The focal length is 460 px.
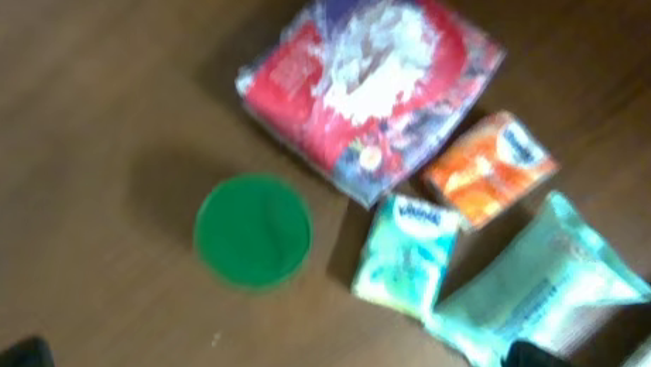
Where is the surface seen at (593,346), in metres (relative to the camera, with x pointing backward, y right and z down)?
(-0.345, 0.191, 0.117)

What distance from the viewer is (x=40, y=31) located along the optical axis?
35.4cm

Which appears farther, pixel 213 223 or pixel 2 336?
pixel 2 336

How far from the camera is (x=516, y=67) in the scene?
37.4cm

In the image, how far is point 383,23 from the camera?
0.993 ft

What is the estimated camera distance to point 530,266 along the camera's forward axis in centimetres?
31.7

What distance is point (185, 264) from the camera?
0.33 m

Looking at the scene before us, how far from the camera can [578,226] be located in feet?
1.03

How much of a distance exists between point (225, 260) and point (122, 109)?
174 mm

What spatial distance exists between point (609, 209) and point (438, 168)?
0.14 metres

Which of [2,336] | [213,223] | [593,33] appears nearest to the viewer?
[213,223]

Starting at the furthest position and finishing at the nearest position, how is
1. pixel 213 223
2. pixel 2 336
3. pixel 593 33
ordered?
pixel 593 33 > pixel 2 336 > pixel 213 223

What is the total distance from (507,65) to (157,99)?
275 millimetres

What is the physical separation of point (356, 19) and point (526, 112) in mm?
156

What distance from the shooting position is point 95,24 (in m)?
0.36

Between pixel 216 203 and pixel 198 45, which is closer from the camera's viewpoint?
pixel 216 203

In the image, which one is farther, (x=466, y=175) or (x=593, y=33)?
(x=593, y=33)

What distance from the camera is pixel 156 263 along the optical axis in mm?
331

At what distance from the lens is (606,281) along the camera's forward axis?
0.30m

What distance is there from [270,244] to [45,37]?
26.8cm

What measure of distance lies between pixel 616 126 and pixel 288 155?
0.25 meters

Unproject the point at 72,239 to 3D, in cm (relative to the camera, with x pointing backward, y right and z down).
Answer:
(-33.0, -19.3, 4.3)

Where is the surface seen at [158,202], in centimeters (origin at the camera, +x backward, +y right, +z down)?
(-33.9, -12.8, 1.5)
